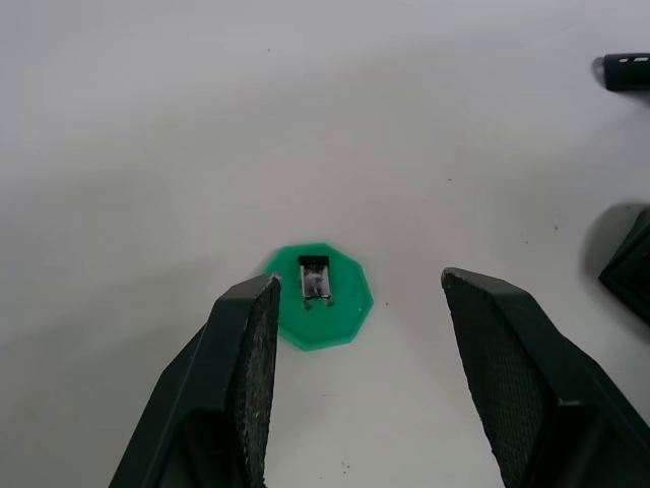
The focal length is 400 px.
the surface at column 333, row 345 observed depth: 0.158 metres.
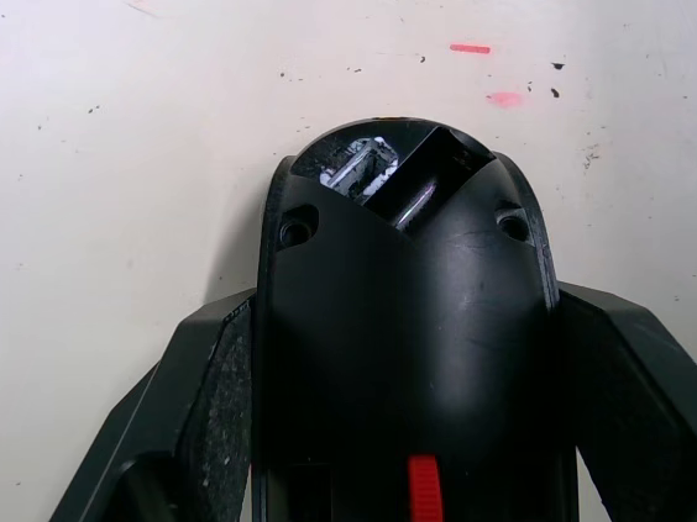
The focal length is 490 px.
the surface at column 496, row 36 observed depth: 0.140 metres.
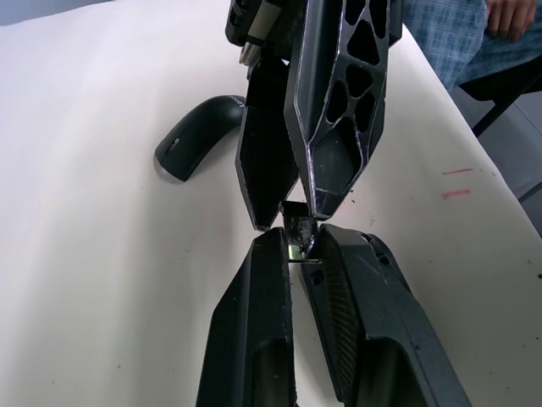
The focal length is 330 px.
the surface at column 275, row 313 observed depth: 0.064 metres.
